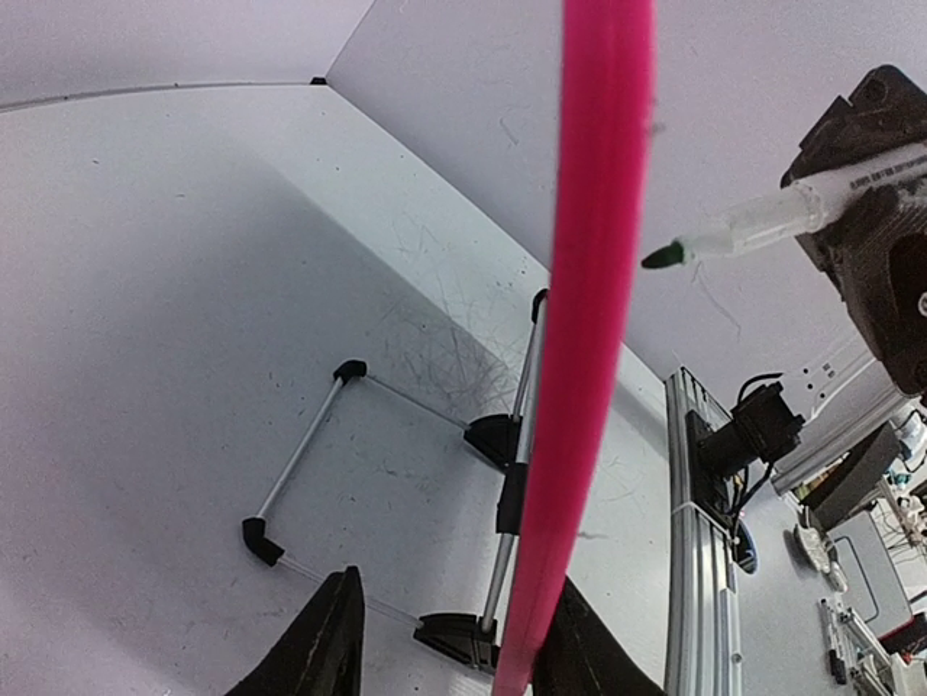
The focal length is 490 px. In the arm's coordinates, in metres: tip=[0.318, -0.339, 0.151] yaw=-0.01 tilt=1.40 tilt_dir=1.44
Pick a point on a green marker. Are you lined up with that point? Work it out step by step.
Green marker: at (753, 224)
Spot straight below the gripper: (260, 681)
Gap right in the image: about 0.001 m
Gap up in the image: about 0.024 m
Image right, in the arm's axes = (cos(yaw), sin(yaw)) = (cos(-0.01), sin(-0.01)) = (1.000, -0.010)
Image up, in the arm's axes = (-sin(yaw), cos(yaw)) = (0.010, 1.000)
Move = gap right * image right + gap up * image up = 0.001 * (1.000, -0.010) + 0.024 * (0.010, 1.000) = (0.001, 0.024) m
Target = tip + move = (0.318, -0.339) + (0.001, 0.024) = (0.319, -0.315) m
Length of the move = sqrt(0.001^2 + 0.024^2) = 0.024 m
Lined up (within 0.02 m)? 0.024 >= 0.02, so no
